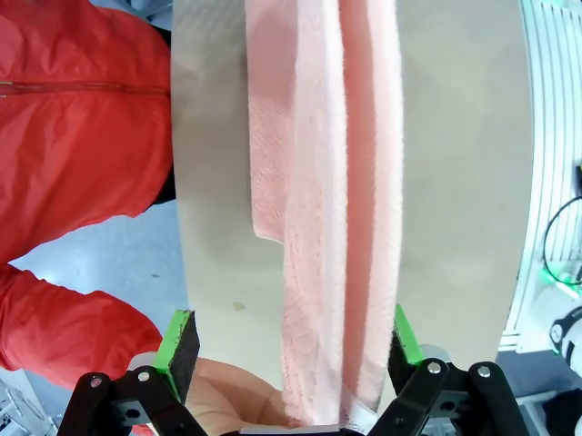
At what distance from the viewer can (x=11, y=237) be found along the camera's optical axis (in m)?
0.278

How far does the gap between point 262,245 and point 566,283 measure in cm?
68.1

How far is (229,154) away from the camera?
516mm

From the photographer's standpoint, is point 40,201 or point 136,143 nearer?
point 40,201

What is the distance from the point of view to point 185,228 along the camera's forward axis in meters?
0.562

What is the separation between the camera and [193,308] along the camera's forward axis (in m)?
0.599

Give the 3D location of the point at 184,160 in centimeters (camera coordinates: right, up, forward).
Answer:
(-18.0, 10.7, 53.2)

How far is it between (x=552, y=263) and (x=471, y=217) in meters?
0.348

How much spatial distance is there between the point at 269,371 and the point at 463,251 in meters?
0.423

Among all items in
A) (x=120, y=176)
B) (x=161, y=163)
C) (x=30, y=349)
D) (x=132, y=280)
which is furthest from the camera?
(x=132, y=280)

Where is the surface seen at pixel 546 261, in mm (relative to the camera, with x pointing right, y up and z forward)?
(582, -86, 586)

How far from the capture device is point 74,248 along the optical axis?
171.7cm

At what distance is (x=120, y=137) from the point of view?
1.350 ft

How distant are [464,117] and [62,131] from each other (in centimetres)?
54.8

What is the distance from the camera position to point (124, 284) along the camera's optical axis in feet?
5.566

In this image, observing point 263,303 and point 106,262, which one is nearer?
point 263,303

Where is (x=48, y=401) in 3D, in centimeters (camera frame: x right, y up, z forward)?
(-239.1, -175.8, 227.5)

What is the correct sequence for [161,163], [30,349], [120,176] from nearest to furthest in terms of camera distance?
[30,349], [120,176], [161,163]

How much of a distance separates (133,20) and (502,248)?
718 mm

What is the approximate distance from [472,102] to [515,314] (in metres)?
0.515

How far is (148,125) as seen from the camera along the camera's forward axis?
18.48 inches

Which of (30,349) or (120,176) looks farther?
(120,176)

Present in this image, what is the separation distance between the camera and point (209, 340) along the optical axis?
2.007 ft
